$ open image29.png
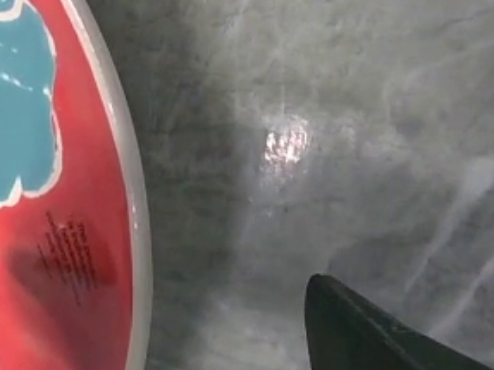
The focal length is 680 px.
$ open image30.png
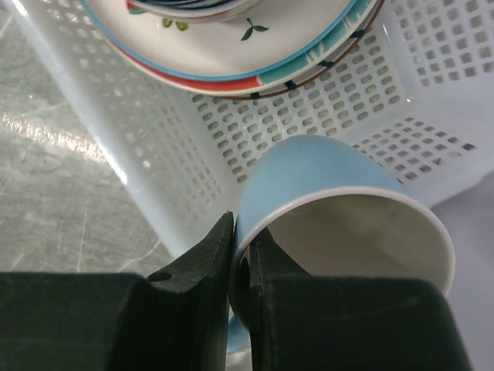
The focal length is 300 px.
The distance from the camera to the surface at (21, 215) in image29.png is 15 cm.
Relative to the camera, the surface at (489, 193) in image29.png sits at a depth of 14 cm.
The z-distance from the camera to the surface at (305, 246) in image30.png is 18 cm.
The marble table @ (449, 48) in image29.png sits 13 cm from the camera.
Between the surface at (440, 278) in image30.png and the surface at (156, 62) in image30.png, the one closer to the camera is the surface at (440, 278) in image30.png.
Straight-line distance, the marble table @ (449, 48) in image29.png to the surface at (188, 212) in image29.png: 7 cm.
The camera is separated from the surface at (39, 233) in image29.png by 15 cm.
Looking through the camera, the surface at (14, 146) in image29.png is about 14 cm away.
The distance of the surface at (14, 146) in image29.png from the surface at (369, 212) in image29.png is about 8 cm.
